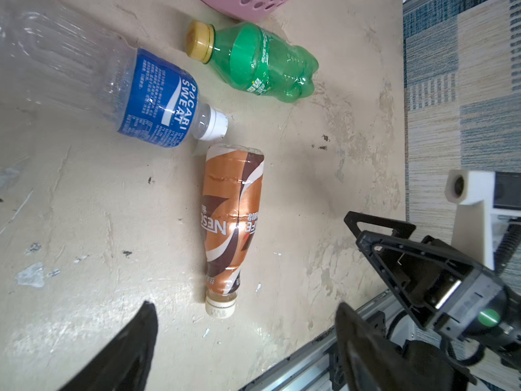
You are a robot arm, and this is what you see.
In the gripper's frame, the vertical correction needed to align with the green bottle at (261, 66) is 0.088 meters up.
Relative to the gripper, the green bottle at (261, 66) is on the right.
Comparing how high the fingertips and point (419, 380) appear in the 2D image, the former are higher.
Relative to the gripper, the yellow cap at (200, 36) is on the left.
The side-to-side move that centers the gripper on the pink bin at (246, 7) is 0.004 meters right.
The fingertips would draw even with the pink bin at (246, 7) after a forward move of 0.235 meters.
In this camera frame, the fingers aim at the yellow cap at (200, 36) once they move up.
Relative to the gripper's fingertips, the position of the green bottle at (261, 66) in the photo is higher.
